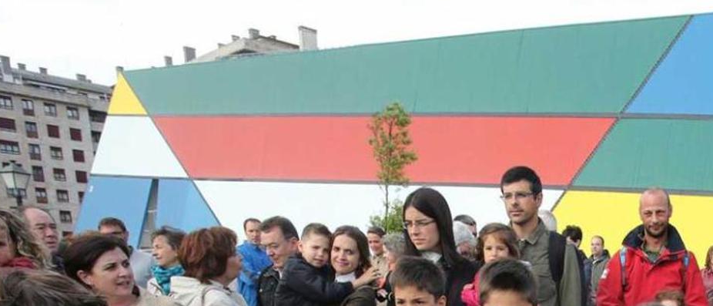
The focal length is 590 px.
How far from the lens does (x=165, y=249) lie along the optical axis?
15.6 feet

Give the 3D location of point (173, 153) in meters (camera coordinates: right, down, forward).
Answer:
(-6.16, 0.03, 20.45)

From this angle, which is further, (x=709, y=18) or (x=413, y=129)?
(x=413, y=129)

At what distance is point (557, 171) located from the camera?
14.2 m

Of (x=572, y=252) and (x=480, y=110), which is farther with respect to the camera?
(x=480, y=110)

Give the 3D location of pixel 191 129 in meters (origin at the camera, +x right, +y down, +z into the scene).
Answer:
(-5.54, -0.77, 20.35)

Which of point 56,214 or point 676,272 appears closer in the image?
point 676,272

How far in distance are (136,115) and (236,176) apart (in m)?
5.41

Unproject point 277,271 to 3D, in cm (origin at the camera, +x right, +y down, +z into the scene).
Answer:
(-62, 94, 471)

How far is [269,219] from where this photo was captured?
5.31 meters

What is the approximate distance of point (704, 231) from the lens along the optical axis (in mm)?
11930

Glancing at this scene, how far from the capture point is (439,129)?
16611 millimetres

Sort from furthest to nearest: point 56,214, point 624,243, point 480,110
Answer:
point 56,214 → point 480,110 → point 624,243

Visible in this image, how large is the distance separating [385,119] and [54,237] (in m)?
11.4

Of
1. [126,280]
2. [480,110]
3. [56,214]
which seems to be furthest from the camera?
[56,214]

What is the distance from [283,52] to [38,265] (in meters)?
17.0

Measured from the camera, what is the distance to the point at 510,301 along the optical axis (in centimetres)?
237

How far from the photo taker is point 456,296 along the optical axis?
2.98 m

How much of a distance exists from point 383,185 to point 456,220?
11259 mm

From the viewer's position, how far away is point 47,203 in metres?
56.0

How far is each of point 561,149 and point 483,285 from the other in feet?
41.9

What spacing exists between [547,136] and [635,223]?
3121 mm

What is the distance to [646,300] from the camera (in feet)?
11.0
